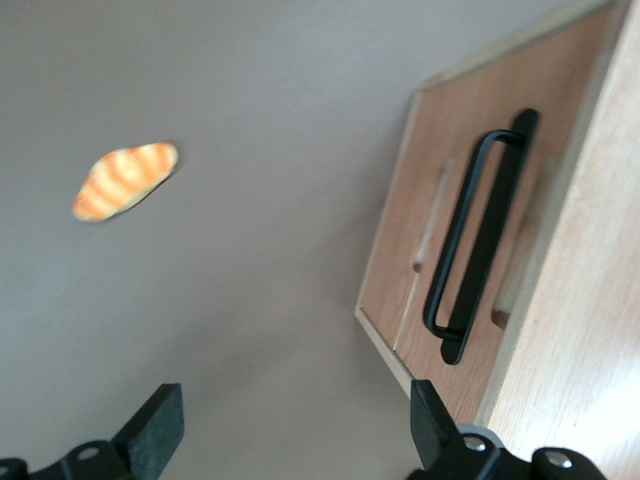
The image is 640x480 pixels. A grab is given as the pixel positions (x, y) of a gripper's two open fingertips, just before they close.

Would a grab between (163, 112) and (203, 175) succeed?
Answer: No

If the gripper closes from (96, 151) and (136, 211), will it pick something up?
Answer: Yes

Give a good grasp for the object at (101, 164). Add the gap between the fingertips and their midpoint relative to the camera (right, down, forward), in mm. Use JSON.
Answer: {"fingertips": [[97, 148], [150, 203]], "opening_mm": 89, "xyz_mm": [-251, -87, 487]}

